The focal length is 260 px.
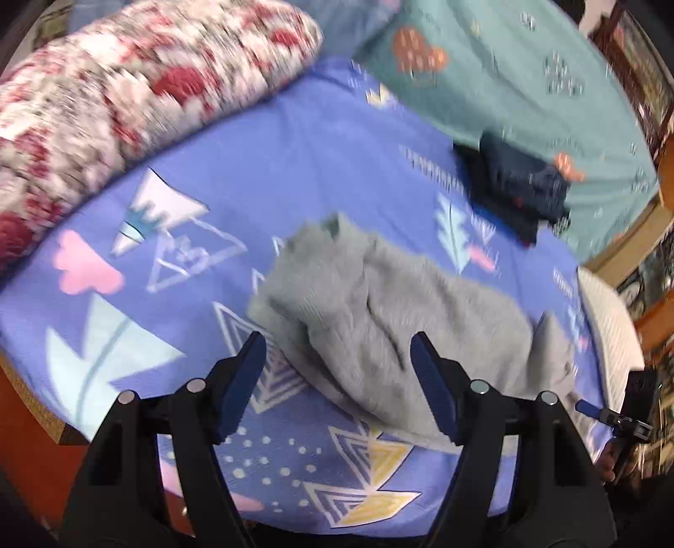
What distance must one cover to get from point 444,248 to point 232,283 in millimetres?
321

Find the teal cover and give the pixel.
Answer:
(526, 63)

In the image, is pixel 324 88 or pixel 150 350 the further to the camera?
pixel 324 88

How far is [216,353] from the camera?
0.525 feet

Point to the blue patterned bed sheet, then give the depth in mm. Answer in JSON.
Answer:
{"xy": [294, 177], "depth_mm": 327}

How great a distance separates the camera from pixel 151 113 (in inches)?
7.35

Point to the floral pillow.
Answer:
(126, 84)

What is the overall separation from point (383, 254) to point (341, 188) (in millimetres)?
184

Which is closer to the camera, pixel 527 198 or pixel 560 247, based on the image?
pixel 527 198

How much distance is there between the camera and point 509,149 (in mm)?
450

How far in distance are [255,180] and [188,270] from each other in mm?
151

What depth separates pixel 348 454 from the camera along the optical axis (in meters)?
0.147

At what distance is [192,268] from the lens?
7.64 inches

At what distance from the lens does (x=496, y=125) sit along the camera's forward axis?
55.0 centimetres

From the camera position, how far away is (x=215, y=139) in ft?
0.984

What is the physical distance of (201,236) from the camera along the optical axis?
0.218 m

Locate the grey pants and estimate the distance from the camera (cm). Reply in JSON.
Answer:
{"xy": [391, 320], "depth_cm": 21.0}

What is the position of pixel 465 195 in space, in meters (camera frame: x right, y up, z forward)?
(0.285, 0.163, 0.508)

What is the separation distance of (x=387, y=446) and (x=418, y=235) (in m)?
0.295

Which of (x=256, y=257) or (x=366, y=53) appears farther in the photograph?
(x=366, y=53)

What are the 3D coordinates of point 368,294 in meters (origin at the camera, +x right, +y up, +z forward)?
(0.026, -0.020, 0.207)
